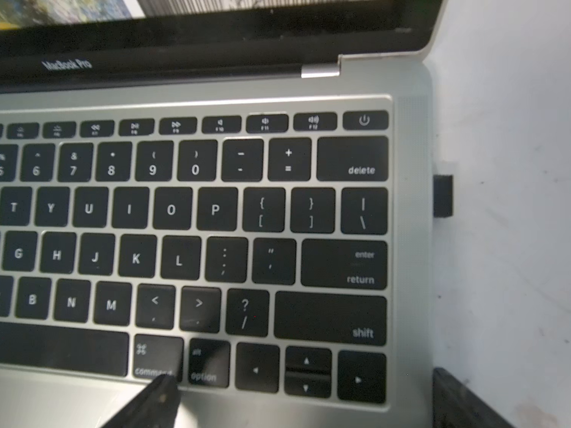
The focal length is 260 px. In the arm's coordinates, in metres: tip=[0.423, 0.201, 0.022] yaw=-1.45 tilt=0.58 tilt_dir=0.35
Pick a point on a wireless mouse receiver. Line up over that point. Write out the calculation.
Wireless mouse receiver: pixel (443, 196)
Where the gripper would land: (294, 381)
Error right in the image ≈ 0.056 m
Error up in the image ≈ 0.065 m
Image right, in the arm's axes = (cos(yaw), sin(yaw)) = (cos(-1.45), sin(-1.45)) = (0.121, -0.993)
Image up, in the arm's axes = (-sin(yaw), cos(yaw)) = (0.993, 0.121)
Move = error right * image right + error up * image up = 0.056 * (0.121, -0.993) + 0.065 * (0.993, 0.121) = (0.071, -0.048) m
Goal = tip + move = (0.423, 0.201) + (0.071, -0.048) = (0.494, 0.153) m
Distance to move = sqrt(0.071^2 + (-0.048)^2) = 0.086 m
Lined up before moving (within 0.02 m)? 0.086 >= 0.02, so no
